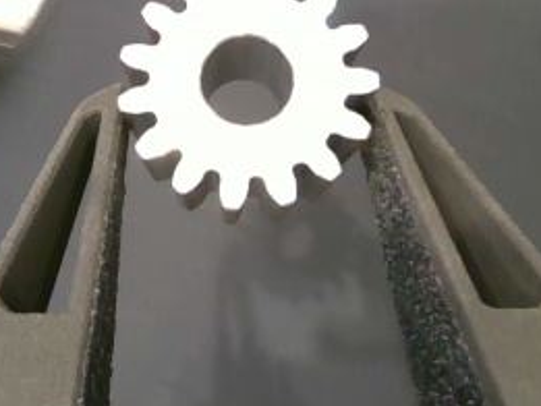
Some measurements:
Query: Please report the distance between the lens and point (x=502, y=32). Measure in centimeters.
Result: 25.2 cm
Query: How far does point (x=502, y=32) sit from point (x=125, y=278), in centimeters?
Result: 16.6 cm
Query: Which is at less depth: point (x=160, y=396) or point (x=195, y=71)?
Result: Point (x=195, y=71)
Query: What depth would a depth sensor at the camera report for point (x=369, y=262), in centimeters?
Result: 24.5 cm
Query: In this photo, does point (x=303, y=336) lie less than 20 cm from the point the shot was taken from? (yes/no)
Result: No
